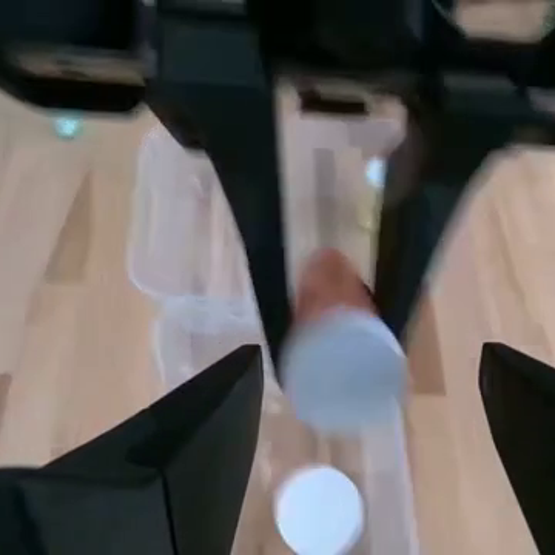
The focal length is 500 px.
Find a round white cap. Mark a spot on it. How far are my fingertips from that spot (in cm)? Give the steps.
Where the fingertips would meet: pixel (379, 361), depth ≈ 10.9 cm
Round white cap: pixel (318, 511), depth ≈ 31.3 cm
Ahead = object depth - fingertip depth = 31.3 - 10.9 = 20.4 cm
Right of the fingertips ≈ -1.9 cm
Down from the fingertips ≈ 12.9 cm
Distance = √(ahead² + right² + down²) = √(20.4² + (-1.9)² + 12.9²) = 24.2 cm
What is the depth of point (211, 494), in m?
0.074
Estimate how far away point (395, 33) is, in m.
0.112
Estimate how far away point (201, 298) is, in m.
0.378
